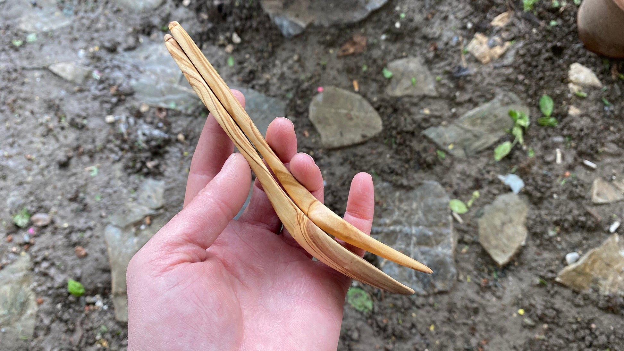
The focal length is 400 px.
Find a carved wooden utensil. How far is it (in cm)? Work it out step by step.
Location: (281, 201)
Endpoints: (164, 38), (399, 293)
Span in pixels = √((399 − 164)² + (293 − 38)²) = 347 px
Real span ≈ 15.7 cm
Distance from the camera = focal length × real span / span in pixels = 400 × 15.7 / 347 = 18.1 cm
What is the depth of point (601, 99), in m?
0.246
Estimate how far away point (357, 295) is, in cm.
24.3
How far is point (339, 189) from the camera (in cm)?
26.0
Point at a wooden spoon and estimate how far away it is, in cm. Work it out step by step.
Location: (277, 165)
Endpoints: (169, 23), (424, 271)
Span in pixels = √((424 − 169)² + (271 − 23)²) = 356 px
Real span ≈ 16.3 cm
Distance from the camera = focal length × real span / span in pixels = 400 × 16.3 / 356 = 18.3 cm
